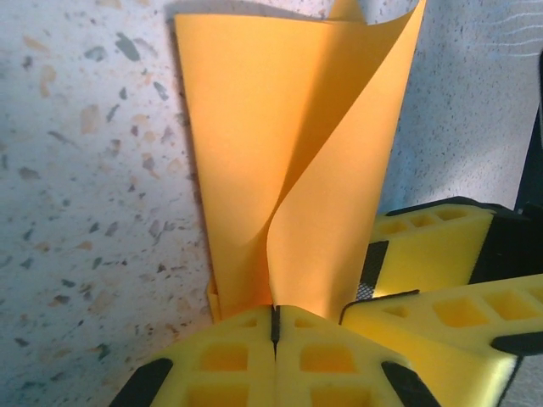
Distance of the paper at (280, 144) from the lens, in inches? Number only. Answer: 3.4
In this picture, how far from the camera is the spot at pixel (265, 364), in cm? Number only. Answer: 6.1
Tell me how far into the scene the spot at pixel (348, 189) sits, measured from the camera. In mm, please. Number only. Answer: 95
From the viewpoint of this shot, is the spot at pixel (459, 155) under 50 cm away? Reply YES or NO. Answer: YES.
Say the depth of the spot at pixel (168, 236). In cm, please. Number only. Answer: 7.5
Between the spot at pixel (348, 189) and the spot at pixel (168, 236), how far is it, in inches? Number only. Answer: 2.0
